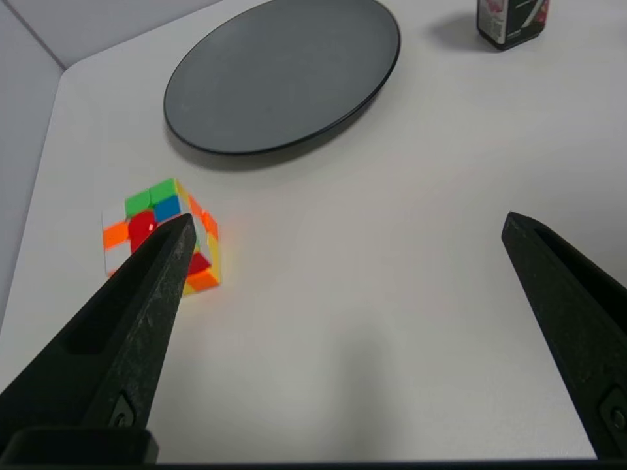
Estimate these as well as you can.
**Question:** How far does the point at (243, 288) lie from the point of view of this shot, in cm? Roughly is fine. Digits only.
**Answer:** 29

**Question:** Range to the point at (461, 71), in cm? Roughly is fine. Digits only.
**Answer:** 34

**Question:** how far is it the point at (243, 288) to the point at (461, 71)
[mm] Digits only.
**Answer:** 247

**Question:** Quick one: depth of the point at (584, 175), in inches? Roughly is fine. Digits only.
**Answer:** 10

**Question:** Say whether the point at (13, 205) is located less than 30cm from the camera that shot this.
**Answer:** No

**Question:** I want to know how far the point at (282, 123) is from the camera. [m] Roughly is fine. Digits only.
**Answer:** 0.36

